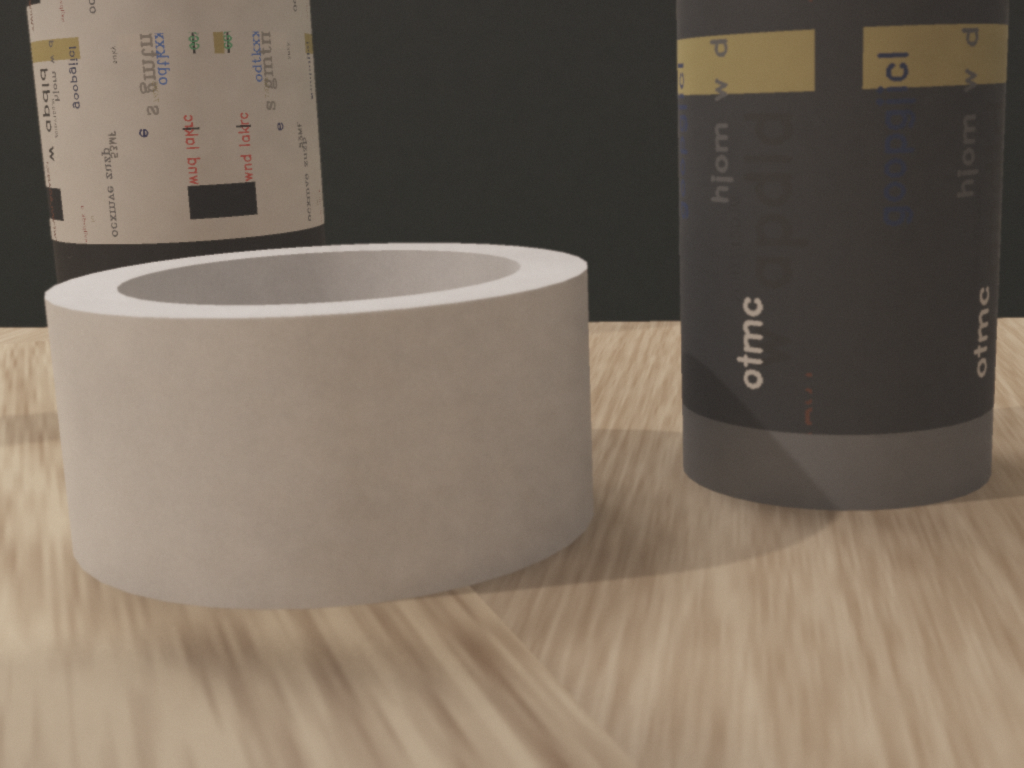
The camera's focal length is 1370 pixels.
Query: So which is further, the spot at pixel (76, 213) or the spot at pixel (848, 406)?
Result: the spot at pixel (76, 213)
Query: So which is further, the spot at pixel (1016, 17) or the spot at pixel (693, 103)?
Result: the spot at pixel (1016, 17)
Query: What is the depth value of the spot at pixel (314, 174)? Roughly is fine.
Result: approx. 44 cm
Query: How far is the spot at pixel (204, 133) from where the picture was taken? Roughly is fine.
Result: approx. 41 cm
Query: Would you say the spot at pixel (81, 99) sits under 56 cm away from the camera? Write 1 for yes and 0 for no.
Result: 1
